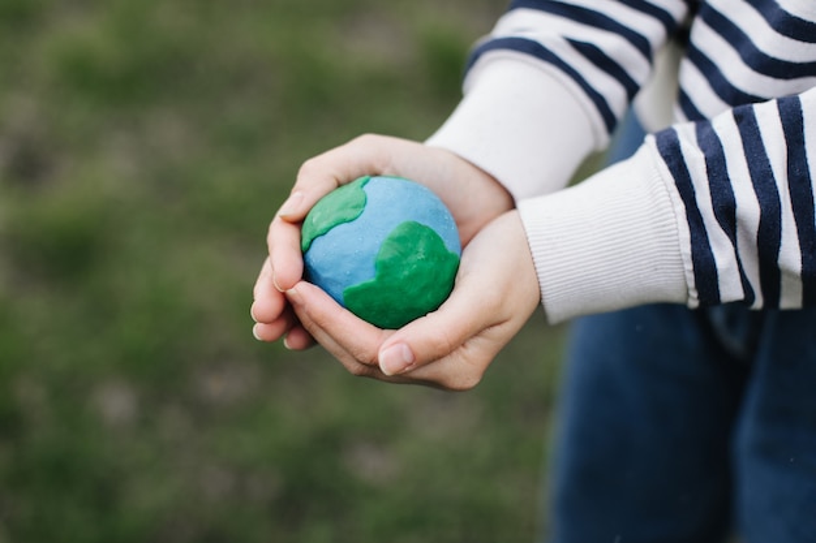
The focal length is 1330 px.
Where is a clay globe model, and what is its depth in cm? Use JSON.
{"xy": [382, 249], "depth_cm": 61.6}
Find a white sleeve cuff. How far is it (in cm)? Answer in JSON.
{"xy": [608, 241], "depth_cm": 58.5}
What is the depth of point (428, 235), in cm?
61.9
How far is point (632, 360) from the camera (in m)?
0.72
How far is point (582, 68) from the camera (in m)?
0.64
